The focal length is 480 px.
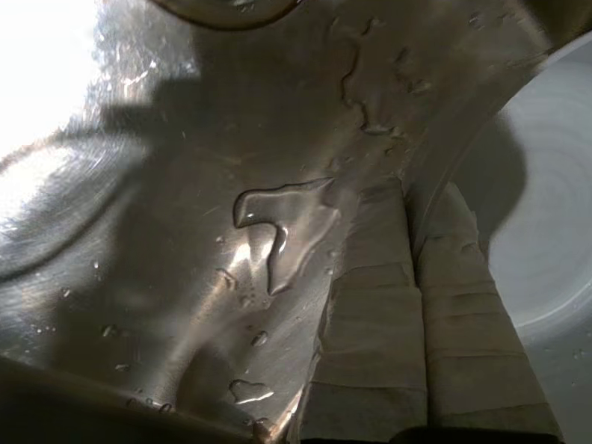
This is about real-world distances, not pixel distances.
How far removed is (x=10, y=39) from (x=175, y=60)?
8.0 centimetres

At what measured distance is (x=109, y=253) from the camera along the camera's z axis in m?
0.315

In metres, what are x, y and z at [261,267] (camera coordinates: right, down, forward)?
(-0.022, 0.032, 0.341)

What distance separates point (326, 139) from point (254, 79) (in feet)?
0.193

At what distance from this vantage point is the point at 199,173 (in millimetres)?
310

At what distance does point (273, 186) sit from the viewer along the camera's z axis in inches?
12.75

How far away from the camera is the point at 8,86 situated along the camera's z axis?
0.273 meters

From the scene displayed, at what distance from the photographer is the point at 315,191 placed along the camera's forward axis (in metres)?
0.333

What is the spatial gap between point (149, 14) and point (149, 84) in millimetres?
37

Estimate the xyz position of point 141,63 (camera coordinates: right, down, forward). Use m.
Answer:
(-0.085, -0.089, 0.283)

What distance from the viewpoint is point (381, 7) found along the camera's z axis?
306 millimetres

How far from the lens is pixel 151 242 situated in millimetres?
317

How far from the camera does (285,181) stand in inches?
12.78

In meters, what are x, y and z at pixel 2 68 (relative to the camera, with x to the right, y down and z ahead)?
(-0.150, -0.079, 0.269)

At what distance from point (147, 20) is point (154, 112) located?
0.163ft

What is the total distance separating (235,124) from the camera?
0.303 m

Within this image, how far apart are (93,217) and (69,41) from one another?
10.0 cm

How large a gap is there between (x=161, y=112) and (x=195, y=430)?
0.227 m
